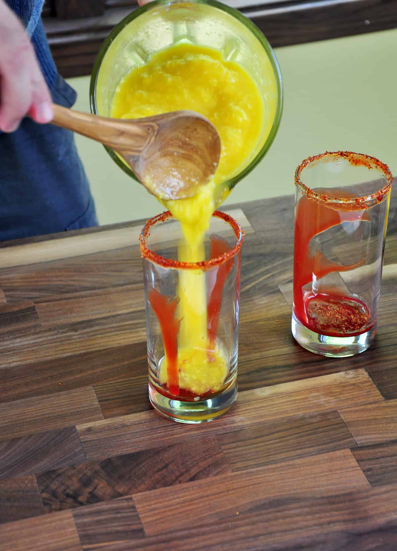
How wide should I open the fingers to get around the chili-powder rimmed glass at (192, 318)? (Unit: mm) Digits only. 62
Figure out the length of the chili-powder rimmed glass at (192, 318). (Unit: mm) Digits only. 145
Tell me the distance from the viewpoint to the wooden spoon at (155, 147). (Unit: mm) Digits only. 696
